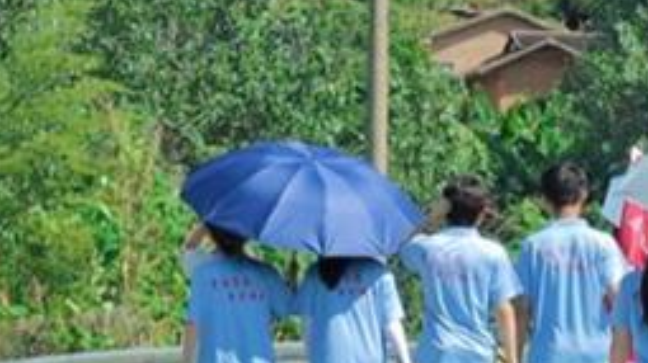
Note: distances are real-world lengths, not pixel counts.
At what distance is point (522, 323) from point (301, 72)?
4789 centimetres

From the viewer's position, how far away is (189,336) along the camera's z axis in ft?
47.7

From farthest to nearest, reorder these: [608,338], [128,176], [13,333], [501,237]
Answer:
[501,237] → [128,176] → [13,333] → [608,338]

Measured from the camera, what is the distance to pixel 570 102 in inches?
2365

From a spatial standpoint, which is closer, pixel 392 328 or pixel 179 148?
pixel 392 328

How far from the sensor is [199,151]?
5910 centimetres

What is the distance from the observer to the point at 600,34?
6115cm

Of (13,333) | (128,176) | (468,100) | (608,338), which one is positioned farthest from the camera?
(468,100)

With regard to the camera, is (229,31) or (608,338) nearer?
(608,338)

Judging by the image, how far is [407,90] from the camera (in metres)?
58.4

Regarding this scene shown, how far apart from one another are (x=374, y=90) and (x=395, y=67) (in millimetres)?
33370

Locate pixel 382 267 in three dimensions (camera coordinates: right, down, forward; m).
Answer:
(0.29, 0.43, 14.50)

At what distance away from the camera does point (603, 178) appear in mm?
58703

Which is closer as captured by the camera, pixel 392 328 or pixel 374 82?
pixel 392 328

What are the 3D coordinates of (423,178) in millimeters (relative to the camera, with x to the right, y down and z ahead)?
(1889, -49, 55691)

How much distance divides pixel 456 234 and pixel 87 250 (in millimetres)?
17034

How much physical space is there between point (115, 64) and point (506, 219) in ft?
42.3

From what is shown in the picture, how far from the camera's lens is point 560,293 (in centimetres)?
1390

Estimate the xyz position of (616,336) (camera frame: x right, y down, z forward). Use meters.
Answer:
(1.20, 0.64, 11.99)

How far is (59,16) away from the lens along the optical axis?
1702 inches

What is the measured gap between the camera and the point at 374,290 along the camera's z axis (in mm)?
14402

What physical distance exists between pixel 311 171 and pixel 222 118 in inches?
1854

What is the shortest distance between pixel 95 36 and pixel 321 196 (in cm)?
5020
